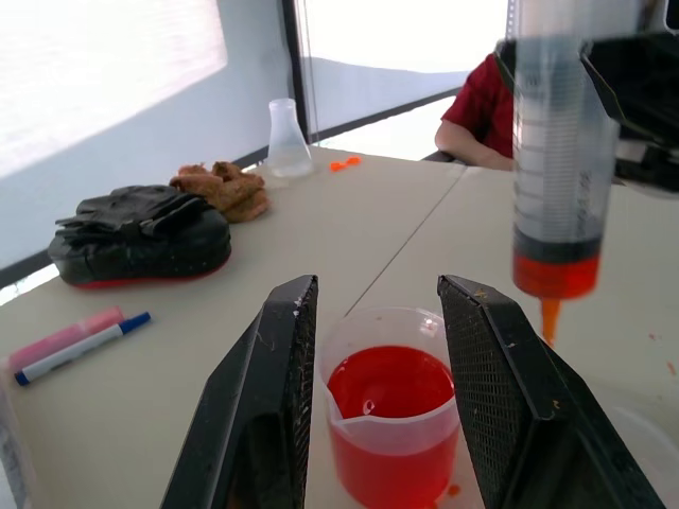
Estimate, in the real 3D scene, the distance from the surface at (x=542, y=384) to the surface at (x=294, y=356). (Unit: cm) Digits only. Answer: 3.8
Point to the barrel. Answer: (x=558, y=159)
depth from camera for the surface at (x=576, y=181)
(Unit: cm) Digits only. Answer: 16.8
